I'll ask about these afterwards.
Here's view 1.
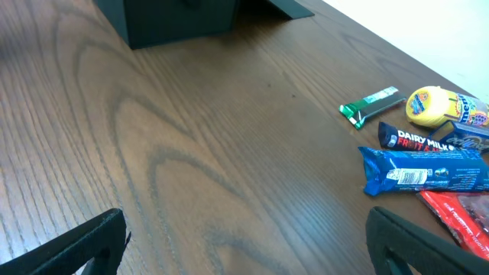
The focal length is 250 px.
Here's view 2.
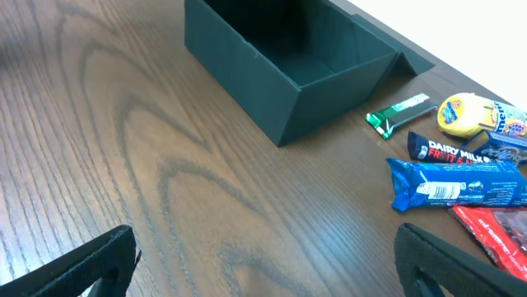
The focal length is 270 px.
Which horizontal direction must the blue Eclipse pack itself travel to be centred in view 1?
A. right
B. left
B. left
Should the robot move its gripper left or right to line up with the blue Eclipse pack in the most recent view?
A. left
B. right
B. right
